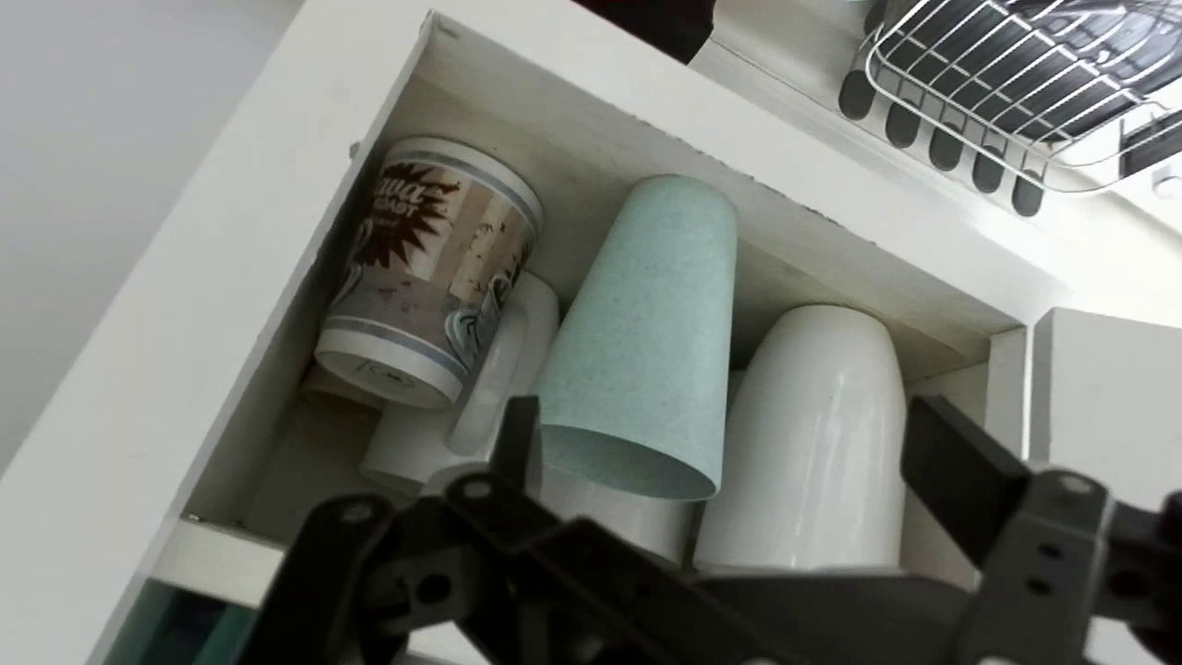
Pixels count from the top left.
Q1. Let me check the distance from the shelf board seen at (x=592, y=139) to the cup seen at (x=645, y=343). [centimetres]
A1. Close to 10.0 cm.

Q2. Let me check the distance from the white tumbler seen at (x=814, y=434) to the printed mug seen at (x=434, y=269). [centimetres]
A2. Close to 19.8 cm.

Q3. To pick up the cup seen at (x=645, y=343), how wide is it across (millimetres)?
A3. Something like 71 mm.

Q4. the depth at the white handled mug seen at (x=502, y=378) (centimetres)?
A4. 35.4 cm.

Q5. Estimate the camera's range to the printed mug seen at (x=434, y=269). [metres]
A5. The camera is 0.308 m from the printed mug seen at (x=434, y=269).

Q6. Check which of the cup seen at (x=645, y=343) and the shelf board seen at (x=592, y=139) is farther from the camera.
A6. The shelf board lies farther out.

